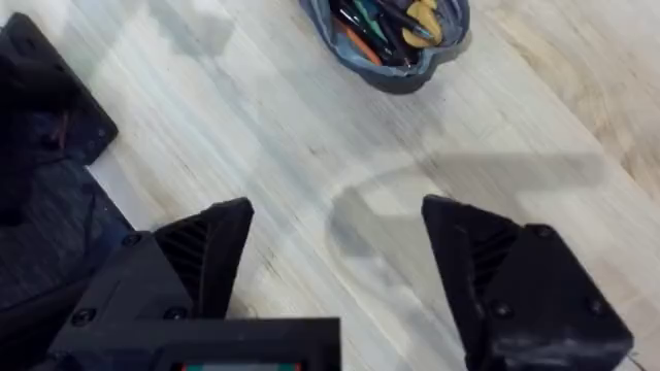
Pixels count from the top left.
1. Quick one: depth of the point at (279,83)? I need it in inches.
Approximately 15.9 inches.
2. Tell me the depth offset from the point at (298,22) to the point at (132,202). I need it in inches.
The point at (132,202) is 2.7 inches farther back.
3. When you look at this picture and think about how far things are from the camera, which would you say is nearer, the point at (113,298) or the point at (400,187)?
That would be the point at (113,298).
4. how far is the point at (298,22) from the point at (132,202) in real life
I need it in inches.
Approximately 11.6 inches.
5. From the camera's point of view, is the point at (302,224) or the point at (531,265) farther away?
The point at (302,224), I'd say.
